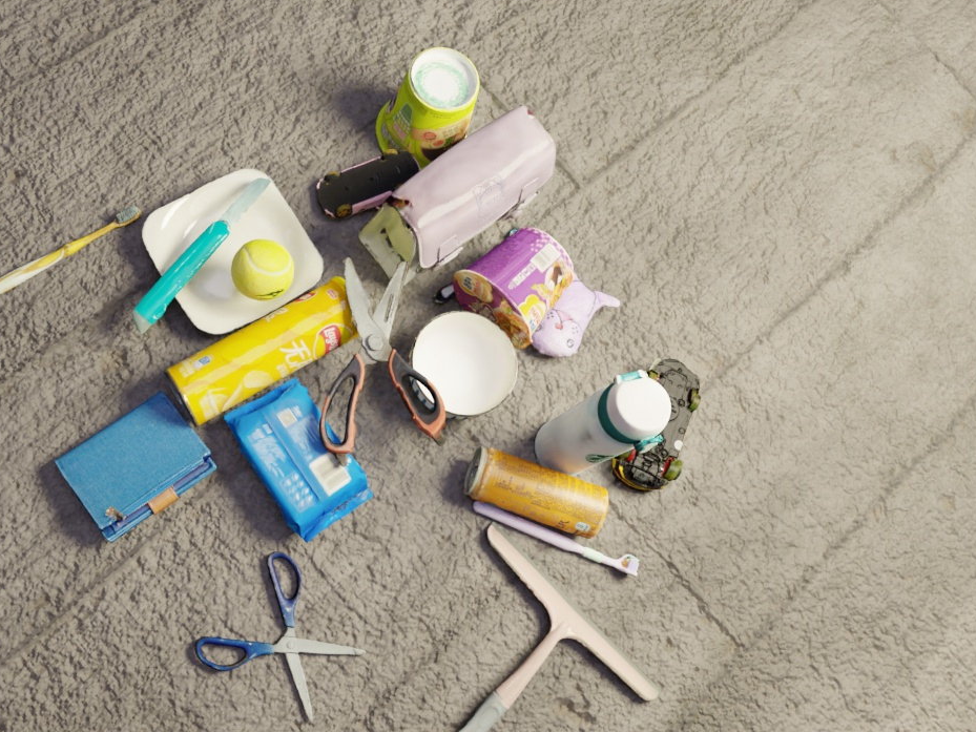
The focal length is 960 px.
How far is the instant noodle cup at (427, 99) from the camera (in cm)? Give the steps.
Edge pixels: (454, 49), (387, 152)
Physical span across the view ≈ 14.1 cm
Span in pixels = √((454 − 387)² + (152 − 49)²) = 123 px
Depth = focal length × physical span ÷ span in pixels = 960 × 14.1 ÷ 123 = 110.0 cm
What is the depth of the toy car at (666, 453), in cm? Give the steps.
Edge pixels: (684, 364), (635, 490)
Physical span across the view ≈ 15.1 cm
Span in pixels = √((684 − 635)² + (490 − 364)²) = 135 px
Depth = focal length × physical span ÷ span in pixels = 960 × 15.1 ÷ 135 = 107.4 cm
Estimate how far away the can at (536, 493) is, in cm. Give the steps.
Edge pixels: (468, 469), (606, 518)
Physical span across the view ≈ 15.6 cm
Span in pixels = √((606 − 468)² + (518 − 469)²) = 146 px
Depth = focal length × physical span ÷ span in pixels = 960 × 15.6 ÷ 146 = 102.6 cm
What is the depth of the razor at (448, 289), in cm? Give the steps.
Edge pixels: (434, 303), (517, 231)
Physical span across the view ≈ 12.6 cm
Span in pixels = √((517 − 434)² + (303 − 231)²) = 110 px
Depth = focal length × physical span ÷ span in pixels = 960 × 12.6 ÷ 110 = 110.0 cm
